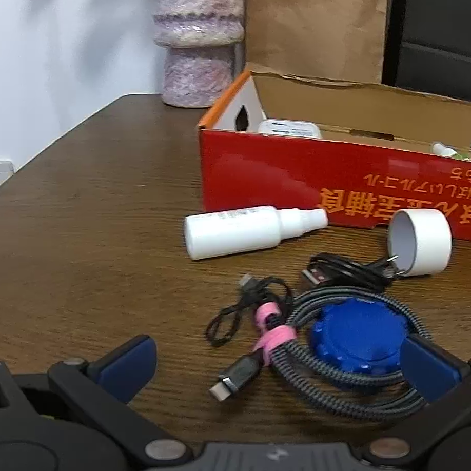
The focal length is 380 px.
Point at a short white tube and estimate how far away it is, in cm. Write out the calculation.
Location: (420, 242)
Opposite edges: (419, 208), (419, 275)
Apparent size = 275 − 208 = 67 px
True size ≈ 4.3 cm
Distance from the camera = focal length × true size ÷ apparent size = 380 × 4.3 ÷ 67 = 24.4 cm
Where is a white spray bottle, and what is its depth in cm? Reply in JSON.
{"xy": [248, 231], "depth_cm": 24.6}
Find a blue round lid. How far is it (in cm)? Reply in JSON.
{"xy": [353, 337], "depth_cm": 18.5}
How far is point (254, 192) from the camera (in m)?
0.279
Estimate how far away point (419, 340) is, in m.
0.126
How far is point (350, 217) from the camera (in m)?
0.286
